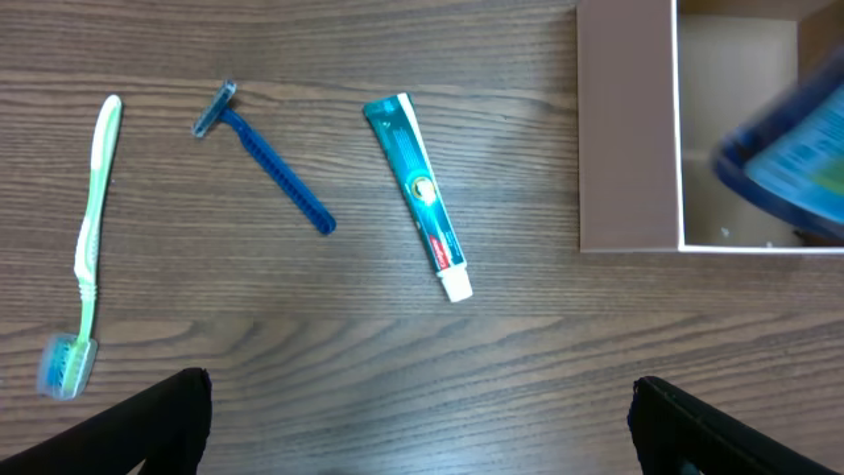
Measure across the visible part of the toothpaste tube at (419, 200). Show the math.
Physical size ≈ 14.4 cm
Edge pixels: (384, 99), (454, 301)
Size in the image = √((454 − 384)² + (301 − 99)²) = 214 px
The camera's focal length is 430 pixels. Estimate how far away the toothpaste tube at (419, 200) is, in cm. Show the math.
Distance = focal length × physical size / size in the image = 430 × 14.4 / 214 = 28.9 cm
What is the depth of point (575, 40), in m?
0.316
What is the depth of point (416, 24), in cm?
30.2
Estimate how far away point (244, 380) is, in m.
0.279
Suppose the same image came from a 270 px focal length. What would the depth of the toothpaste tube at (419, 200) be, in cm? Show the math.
Distance = focal length × physical size / size in the image = 270 × 14.4 / 214 = 18.2 cm
